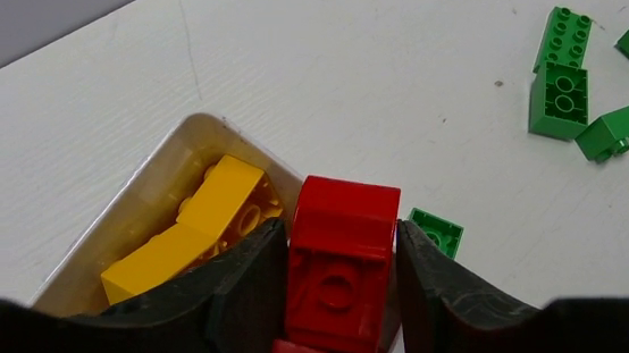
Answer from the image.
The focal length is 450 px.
Moving the yellow brick near 173,250 and the small green brick near 563,44 only sideways so that one eclipses the other as seen from the camera, which does the eclipsing, the yellow brick near 173,250 or the small green brick near 563,44?
The yellow brick
Rotate the picture 90 degrees clockwise. Does the small green brick near 563,44 end up above or below the red lego near 344,224?
Below
With x counting up from the image's left edge, would assigning the yellow brick near 173,250's x to the red lego near 344,224 by mistake give an x that is too large or too small?
Too small
If the small green brick near 563,44 is dragged toward the yellow brick near 173,250, which side of the small green brick near 563,44 leads, right or left?
Left
If an editor dragged the two together until they overlapped, respecting occlusion by depth, which of the small green brick near 563,44 or the yellow brick near 173,250 would get covered?
The small green brick
